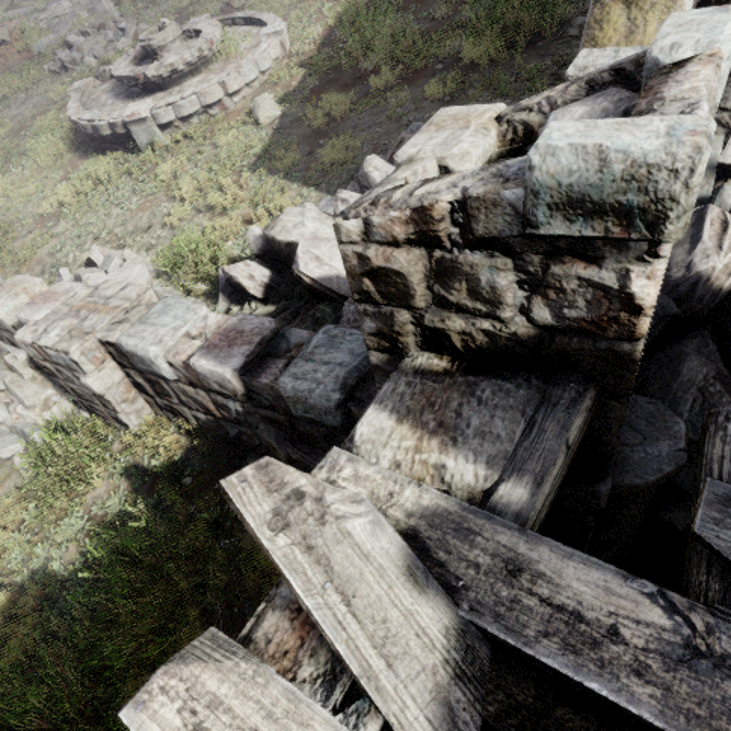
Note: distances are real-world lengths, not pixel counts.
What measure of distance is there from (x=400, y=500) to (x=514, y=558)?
1.44 feet

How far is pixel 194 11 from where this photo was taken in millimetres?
18532

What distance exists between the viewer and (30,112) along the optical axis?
16756 mm

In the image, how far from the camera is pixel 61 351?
5354 millimetres

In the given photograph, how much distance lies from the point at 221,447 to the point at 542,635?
5032 millimetres

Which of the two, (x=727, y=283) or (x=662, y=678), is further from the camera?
(x=727, y=283)

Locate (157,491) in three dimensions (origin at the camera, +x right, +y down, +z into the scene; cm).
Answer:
(-253, 154, 566)

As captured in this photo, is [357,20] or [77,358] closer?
[77,358]

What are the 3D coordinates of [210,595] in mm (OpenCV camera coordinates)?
(-1572, 2342, 4654)

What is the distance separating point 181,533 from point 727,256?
591 centimetres

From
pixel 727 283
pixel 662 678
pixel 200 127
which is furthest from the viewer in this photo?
pixel 200 127

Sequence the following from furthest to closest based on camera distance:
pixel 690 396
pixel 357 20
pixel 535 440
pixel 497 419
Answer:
pixel 357 20 → pixel 690 396 → pixel 497 419 → pixel 535 440

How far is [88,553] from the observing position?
16.2 feet

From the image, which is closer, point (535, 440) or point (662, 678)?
point (662, 678)

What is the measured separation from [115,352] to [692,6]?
6628mm

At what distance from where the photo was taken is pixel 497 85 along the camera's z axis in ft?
28.8

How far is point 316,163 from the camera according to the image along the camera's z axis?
920 centimetres

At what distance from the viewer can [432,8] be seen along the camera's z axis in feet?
38.4

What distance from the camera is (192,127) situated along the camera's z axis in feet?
38.0

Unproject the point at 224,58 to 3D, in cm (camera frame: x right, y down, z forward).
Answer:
(-375, -801, 1331)

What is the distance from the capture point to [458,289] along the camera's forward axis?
83.8 inches

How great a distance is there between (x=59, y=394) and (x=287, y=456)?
14.4ft

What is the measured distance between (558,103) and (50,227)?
12219mm
